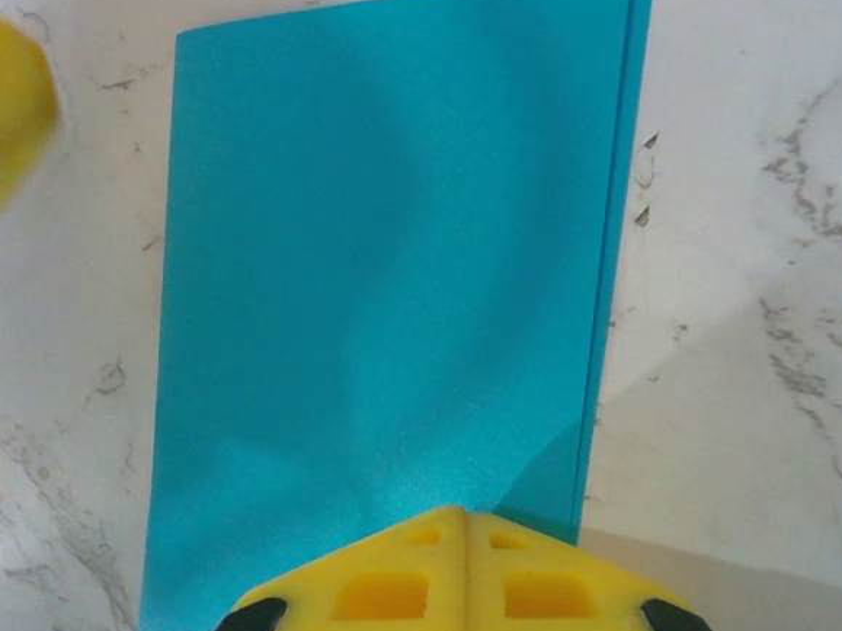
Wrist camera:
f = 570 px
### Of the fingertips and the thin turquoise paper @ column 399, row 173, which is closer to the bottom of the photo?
The fingertips

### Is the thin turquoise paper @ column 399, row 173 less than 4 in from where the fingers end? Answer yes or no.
Yes

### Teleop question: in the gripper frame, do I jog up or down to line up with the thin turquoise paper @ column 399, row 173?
Up

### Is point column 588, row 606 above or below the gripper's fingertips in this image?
Below

